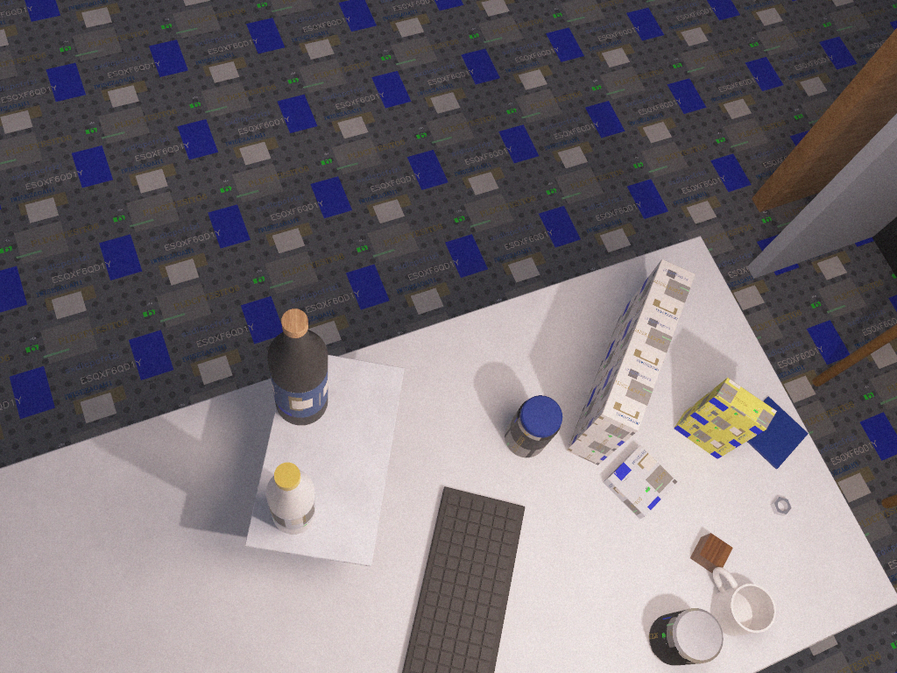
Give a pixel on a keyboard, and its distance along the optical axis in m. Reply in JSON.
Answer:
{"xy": [465, 585], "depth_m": 1.326}

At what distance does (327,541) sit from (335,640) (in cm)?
16.7

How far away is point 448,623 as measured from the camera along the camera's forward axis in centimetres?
130.6

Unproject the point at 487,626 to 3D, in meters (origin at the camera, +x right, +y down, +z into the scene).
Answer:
(0.057, 0.425, 1.309)

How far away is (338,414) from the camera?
4.269 ft

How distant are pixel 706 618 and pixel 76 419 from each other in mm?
1682

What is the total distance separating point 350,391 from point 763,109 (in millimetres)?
2178

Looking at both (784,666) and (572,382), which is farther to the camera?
(784,666)

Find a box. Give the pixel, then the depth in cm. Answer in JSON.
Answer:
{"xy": [639, 482], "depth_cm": 140.9}

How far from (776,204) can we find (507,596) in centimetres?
189.9

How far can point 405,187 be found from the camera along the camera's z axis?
2663mm

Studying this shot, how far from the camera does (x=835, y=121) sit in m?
2.36

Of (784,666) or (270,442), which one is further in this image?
(784,666)

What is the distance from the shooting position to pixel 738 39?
9.984 feet

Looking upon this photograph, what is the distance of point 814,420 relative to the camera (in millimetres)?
2546

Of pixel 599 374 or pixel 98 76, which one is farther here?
pixel 98 76

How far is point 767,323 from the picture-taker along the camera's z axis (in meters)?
2.64

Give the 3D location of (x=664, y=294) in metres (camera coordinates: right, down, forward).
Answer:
(0.324, -0.062, 1.337)

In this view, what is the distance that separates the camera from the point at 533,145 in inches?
109.31
